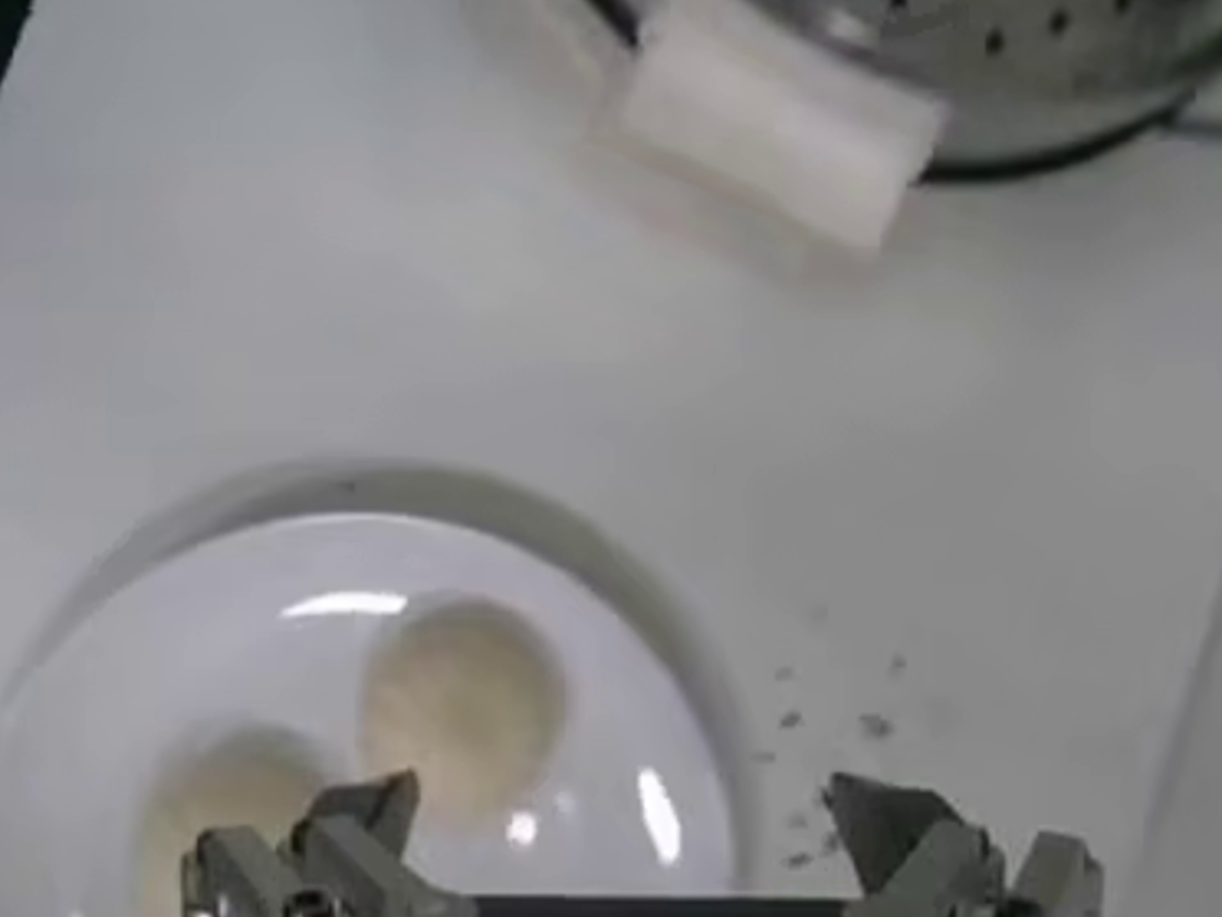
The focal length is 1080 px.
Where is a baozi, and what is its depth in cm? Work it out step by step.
Location: (471, 695)
Edge pixels: (376, 647), (547, 764)
Apparent size = sqrt((547 - 376)^2 + (764 - 647)^2) = 207 px
Actual size ≈ 8.6 cm
Distance = focal length * actual size / apparent size = 1080 * 8.6 / 207 = 44.9 cm
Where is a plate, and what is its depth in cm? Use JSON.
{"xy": [70, 754], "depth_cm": 42.0}
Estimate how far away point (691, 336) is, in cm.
46.2
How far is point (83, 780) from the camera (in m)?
0.423
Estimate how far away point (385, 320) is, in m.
0.447
